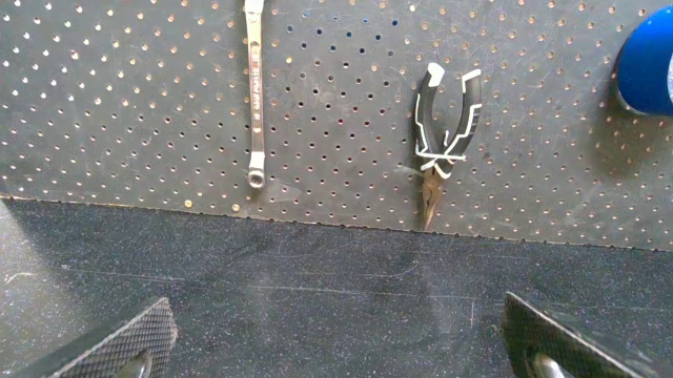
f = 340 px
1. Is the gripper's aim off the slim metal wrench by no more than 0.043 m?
no
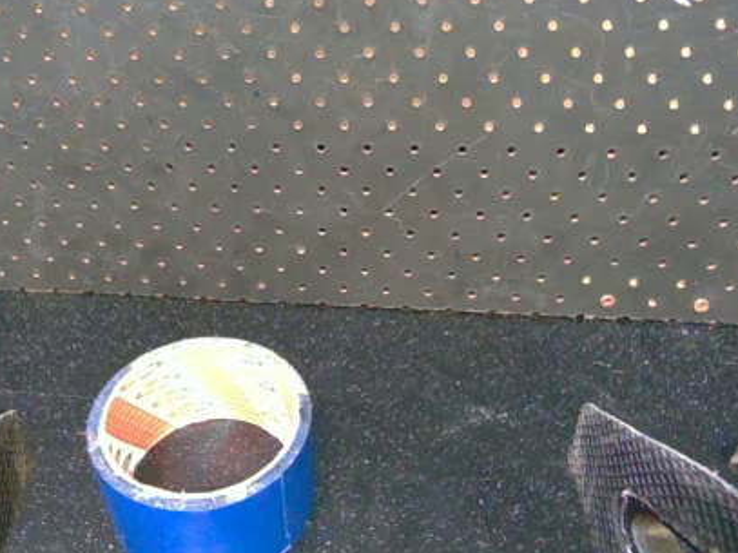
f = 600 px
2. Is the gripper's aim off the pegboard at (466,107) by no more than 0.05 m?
no
